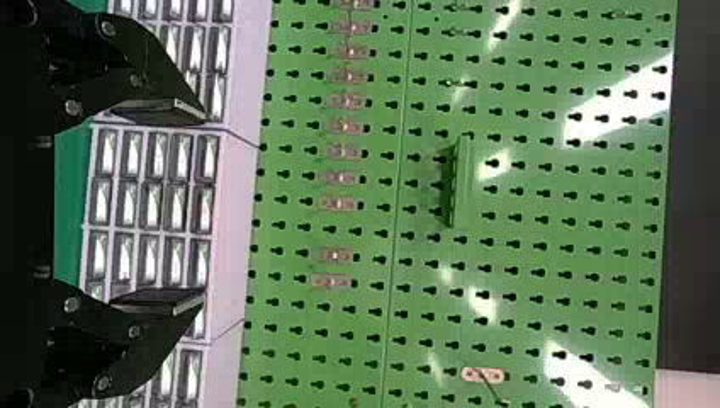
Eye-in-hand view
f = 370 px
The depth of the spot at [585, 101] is 0.684 m.
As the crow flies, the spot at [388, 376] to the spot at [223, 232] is 0.402 m.
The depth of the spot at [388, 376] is 0.689 m.
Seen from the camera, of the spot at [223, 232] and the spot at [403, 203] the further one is the spot at [403, 203].
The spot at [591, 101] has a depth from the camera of 0.683 m.
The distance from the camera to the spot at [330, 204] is 0.704 m.
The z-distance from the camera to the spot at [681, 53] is 0.748 m.
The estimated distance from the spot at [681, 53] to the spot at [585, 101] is 0.274 m.
